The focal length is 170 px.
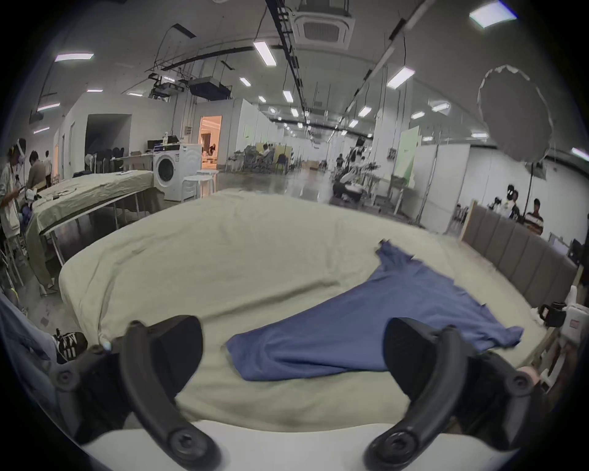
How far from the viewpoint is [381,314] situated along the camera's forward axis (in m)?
0.30

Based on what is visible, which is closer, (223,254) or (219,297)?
(219,297)

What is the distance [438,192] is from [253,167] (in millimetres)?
6130

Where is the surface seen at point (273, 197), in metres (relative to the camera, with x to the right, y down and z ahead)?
(-0.132, -0.243, 1.080)

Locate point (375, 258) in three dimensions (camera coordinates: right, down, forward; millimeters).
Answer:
(266, 74, 535)

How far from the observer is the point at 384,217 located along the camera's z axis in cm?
326.7

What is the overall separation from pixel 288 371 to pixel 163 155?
2.90 meters

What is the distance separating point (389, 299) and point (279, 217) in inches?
21.52

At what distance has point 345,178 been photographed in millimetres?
3996

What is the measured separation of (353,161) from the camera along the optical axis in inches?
149.68

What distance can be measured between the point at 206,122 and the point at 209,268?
8.63 meters

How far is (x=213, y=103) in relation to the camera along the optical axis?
560.3 centimetres

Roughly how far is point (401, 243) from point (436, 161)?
11.226ft

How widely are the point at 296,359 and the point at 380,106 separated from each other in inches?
295.46

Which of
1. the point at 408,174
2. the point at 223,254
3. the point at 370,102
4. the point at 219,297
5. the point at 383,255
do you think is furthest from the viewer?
the point at 370,102

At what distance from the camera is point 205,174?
2.17 m

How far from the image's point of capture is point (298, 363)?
201 mm

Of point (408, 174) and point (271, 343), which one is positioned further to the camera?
point (408, 174)

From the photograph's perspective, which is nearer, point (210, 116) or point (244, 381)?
point (244, 381)

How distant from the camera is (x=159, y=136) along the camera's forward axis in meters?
4.95

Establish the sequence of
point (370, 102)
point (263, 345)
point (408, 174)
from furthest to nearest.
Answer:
point (370, 102) → point (408, 174) → point (263, 345)

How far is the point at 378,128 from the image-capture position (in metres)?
5.04

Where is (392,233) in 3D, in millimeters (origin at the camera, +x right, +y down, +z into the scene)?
(514, -13, 825)
